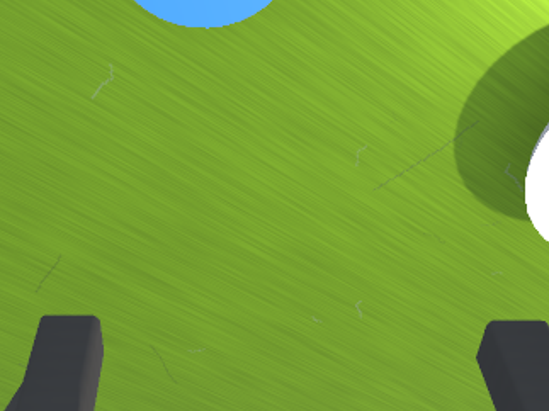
closer: pixel (400, 11) or pixel (318, 337): pixel (400, 11)
Euclidean pixel (400, 11)–pixel (4, 97) (cm): 12
estimated depth of pixel (31, 338) (cm): 29
Distance (pixel (532, 24), pixel (407, 374)) (cm): 16
pixel (4, 97) vs pixel (407, 374) farther: pixel (407, 374)
which farther pixel (532, 24) or pixel (220, 7): pixel (532, 24)
